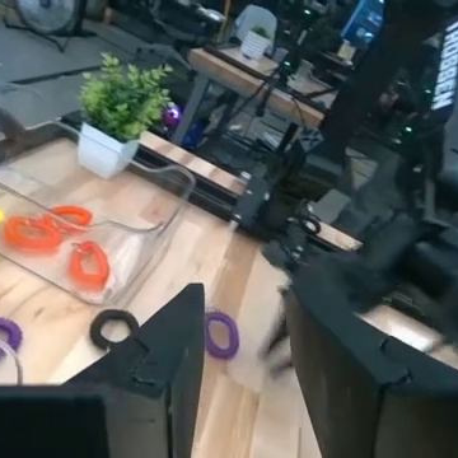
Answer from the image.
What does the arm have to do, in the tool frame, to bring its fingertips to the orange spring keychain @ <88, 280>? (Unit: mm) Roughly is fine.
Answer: Left: 141 millimetres, then down: 140 millimetres, then forward: 295 millimetres
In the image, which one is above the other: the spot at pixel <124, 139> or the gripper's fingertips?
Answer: The spot at pixel <124, 139>
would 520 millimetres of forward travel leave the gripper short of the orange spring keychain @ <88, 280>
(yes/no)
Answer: No
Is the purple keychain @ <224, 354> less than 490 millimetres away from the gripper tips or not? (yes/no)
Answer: Yes
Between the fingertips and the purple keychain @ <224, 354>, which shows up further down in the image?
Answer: The purple keychain @ <224, 354>
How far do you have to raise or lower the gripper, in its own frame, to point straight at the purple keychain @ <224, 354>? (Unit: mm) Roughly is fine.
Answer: Down: 212 millimetres
